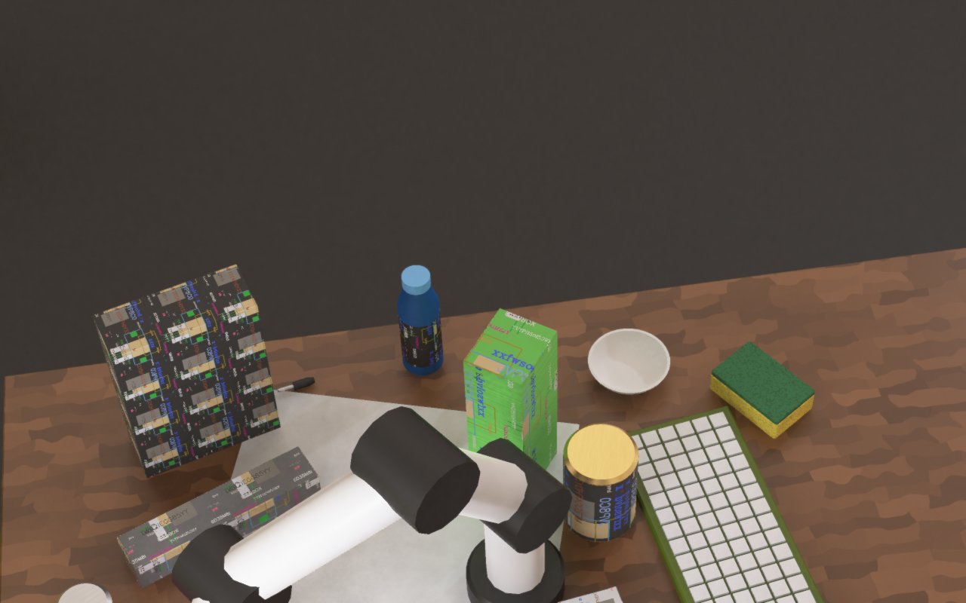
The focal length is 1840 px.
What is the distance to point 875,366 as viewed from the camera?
2001mm

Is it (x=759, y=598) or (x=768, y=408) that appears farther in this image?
(x=768, y=408)

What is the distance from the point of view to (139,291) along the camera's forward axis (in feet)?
9.879

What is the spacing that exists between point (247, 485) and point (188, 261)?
4.009 ft

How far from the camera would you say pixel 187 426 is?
1.902 m

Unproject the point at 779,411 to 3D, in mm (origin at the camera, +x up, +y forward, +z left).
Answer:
(-116, 1927, -310)

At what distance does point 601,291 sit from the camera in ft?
9.784

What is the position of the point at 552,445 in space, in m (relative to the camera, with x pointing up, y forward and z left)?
(-0.149, 1.912, -0.072)

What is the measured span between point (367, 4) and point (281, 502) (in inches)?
68.70

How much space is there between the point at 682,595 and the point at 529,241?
4.299ft

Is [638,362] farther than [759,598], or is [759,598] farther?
[638,362]

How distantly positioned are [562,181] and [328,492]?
5.371 feet

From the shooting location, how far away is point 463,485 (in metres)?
1.532

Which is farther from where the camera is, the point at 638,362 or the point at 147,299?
the point at 638,362

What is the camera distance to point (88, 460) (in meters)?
1.952

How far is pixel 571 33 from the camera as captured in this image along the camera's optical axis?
338.1cm

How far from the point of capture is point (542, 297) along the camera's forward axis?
9.769ft
